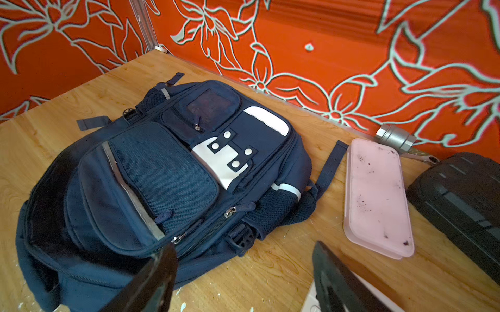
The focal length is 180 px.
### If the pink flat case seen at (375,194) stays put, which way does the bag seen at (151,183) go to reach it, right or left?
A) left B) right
B)

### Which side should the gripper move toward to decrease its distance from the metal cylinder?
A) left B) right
B)

